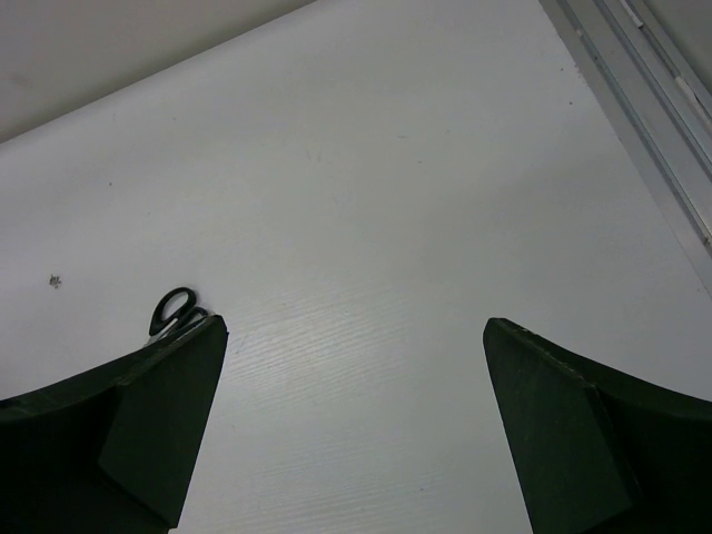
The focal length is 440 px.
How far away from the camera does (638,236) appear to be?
0.347 metres

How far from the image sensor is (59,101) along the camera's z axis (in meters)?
0.607

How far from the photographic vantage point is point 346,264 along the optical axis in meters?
0.413

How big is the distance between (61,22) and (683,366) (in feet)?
2.339

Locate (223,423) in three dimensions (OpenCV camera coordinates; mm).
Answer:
(-117, 143, 395)

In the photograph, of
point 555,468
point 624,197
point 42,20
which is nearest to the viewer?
point 555,468

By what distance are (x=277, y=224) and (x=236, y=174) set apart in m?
0.088

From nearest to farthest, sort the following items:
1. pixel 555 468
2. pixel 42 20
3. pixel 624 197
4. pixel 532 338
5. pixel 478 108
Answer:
pixel 555 468 → pixel 532 338 → pixel 624 197 → pixel 478 108 → pixel 42 20

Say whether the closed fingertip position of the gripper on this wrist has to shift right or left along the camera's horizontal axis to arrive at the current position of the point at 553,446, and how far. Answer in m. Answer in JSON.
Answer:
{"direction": "right", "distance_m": 0.045}

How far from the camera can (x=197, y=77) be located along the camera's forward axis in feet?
1.840

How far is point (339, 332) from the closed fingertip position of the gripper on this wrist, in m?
0.246

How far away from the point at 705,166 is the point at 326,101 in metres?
0.362

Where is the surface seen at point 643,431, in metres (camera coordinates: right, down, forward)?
(0.045, 0.025, 0.067)

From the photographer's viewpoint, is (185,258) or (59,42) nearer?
(185,258)

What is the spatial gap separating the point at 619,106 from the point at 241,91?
0.407 meters

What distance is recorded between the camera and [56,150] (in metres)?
0.595

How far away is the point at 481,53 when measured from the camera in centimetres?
44.9

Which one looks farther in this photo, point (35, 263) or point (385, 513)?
point (35, 263)

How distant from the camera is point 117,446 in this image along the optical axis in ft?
0.276

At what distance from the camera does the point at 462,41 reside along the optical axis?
46.1 cm

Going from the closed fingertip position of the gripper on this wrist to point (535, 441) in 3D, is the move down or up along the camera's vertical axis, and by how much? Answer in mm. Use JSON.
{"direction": "down", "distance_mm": 22}

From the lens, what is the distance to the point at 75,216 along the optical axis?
54.1 centimetres

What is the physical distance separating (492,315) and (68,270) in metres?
0.477

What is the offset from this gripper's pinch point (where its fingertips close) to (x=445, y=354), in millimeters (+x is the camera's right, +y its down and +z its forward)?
(77, 52, 211)

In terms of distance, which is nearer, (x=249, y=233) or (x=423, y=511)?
(x=423, y=511)

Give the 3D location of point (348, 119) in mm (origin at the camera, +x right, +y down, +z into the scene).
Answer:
(-4, -156, 469)

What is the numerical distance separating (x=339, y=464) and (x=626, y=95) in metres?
0.421
